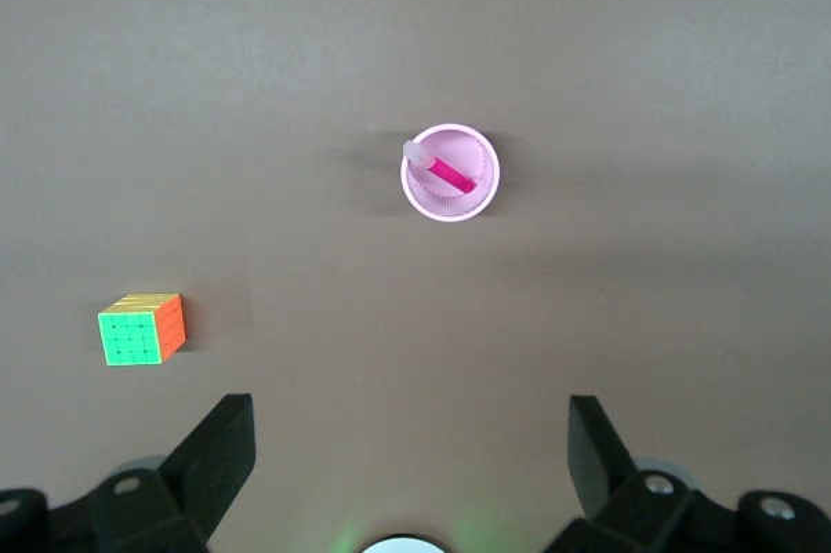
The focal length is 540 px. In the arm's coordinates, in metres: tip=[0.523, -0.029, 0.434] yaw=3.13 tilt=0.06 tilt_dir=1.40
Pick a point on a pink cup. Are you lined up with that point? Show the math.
Pink cup: pixel (458, 145)
Spot straight below the gripper: (440, 225)
Offset right in the picture ≈ 0.022 m
Offset up in the picture ≈ 0.087 m
Picture right, in the arm's axes = (cos(yaw), sin(yaw)) = (cos(3.13), sin(3.13)) = (-1.000, 0.012)
Picture up, in the arm's axes = (-sin(yaw), cos(yaw)) = (-0.012, -1.000)
Move = offset right · picture right + offset up · picture up = 0.022 · (-1.000, 0.012) + 0.087 · (-0.012, -1.000) = (-0.023, -0.087) m
New position = tip + move = (0.523, -0.029) + (-0.023, -0.087) = (0.500, -0.116) m
Length of the move = √((-0.023)² + (-0.087)²) = 0.090 m
Lined up (within 0.02 m)? 0.090 ≥ 0.02, so no
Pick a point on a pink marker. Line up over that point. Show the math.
Pink marker: pixel (418, 156)
Spot straight below the gripper: (440, 225)
Offset right in the picture ≈ -0.015 m
Offset up in the picture ≈ 0.078 m
Picture right, in the arm's axes = (cos(yaw), sin(yaw)) = (cos(3.13), sin(3.13)) = (-1.000, 0.012)
Picture up, in the arm's axes = (-sin(yaw), cos(yaw)) = (-0.012, -1.000)
Move = offset right · picture right + offset up · picture up = -0.015 · (-1.000, 0.012) + 0.078 · (-0.012, -1.000) = (0.014, -0.078) m
New position = tip + move = (0.523, -0.029) + (0.014, -0.078) = (0.537, -0.107) m
Length of the move = √(0.014² + (-0.078)²) = 0.079 m
Lined up before the move (within 0.02 m)? 0.079 ≥ 0.02, so no
